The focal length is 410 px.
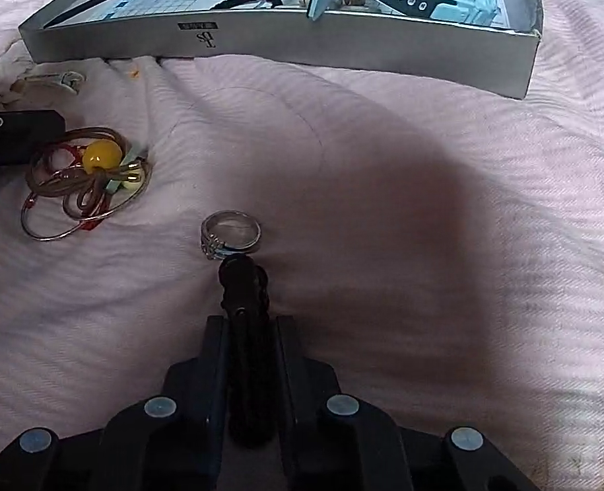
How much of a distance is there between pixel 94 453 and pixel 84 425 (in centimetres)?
4.0

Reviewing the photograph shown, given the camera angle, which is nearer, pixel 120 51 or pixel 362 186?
pixel 362 186

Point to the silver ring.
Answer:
(232, 233)

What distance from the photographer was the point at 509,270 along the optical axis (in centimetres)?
10.9

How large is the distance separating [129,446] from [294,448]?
0.029 m

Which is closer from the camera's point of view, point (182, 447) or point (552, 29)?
point (182, 447)

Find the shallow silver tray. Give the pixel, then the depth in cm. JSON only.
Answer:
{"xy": [282, 47], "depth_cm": 17.8}

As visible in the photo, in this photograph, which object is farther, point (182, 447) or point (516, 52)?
point (516, 52)

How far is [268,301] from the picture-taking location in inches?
4.59

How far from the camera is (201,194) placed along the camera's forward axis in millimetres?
143

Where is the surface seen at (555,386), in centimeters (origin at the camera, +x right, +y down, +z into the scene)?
(6.7, 3.7, 8.7)

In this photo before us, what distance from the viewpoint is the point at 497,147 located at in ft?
0.446

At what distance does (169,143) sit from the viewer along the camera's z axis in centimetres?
16.2

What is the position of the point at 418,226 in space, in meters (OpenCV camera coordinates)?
(0.036, -0.005, 0.123)

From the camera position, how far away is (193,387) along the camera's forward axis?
3.18 inches

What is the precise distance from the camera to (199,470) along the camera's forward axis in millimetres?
61

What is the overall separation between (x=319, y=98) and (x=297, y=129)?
20 millimetres

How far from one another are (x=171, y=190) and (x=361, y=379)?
0.097 m

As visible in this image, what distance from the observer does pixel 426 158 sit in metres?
0.137
